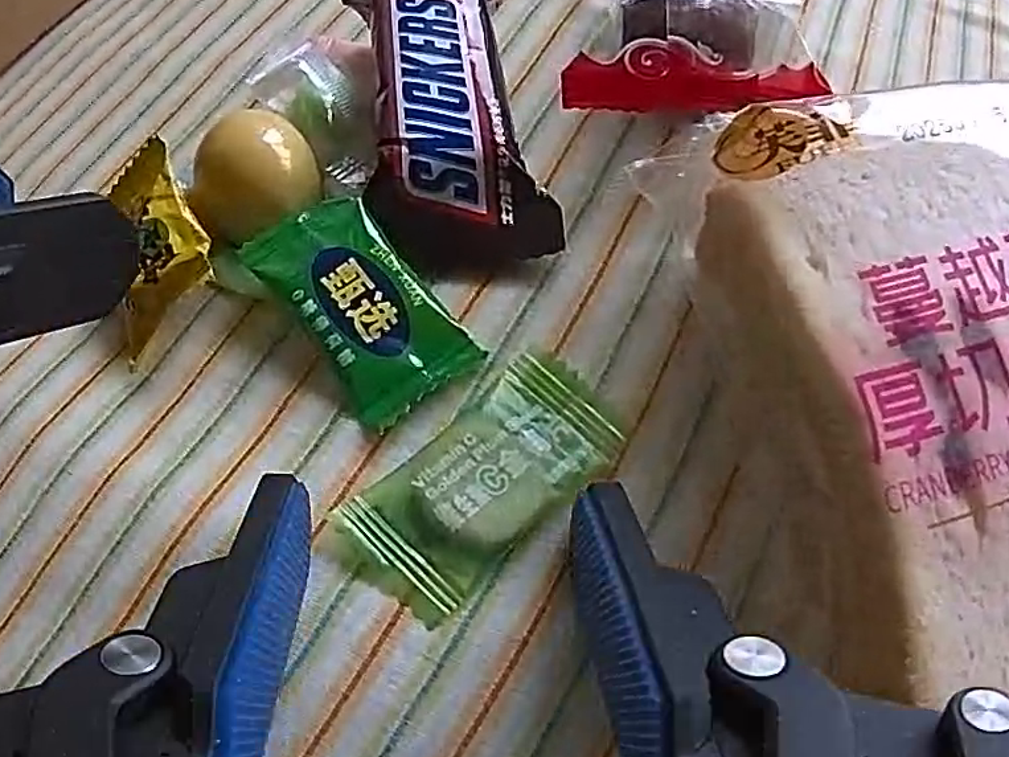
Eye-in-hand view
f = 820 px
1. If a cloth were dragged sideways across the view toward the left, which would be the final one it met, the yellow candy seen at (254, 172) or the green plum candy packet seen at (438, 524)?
the yellow candy
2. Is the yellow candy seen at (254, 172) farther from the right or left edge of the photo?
right
